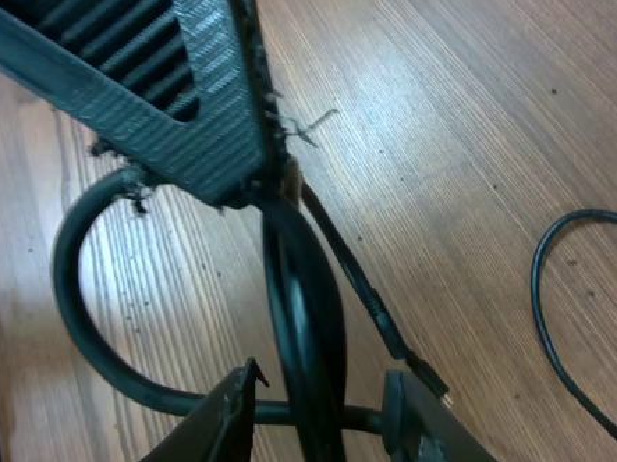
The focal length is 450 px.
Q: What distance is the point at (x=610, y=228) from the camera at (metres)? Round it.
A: 0.30 metres
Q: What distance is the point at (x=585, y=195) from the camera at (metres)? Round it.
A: 0.32 metres
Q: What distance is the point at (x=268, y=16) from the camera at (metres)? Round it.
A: 0.44 metres
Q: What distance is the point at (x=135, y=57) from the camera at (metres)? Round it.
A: 0.08 metres
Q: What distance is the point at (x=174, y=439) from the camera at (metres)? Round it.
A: 0.06 metres
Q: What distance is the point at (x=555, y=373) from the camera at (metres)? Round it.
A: 0.29 metres
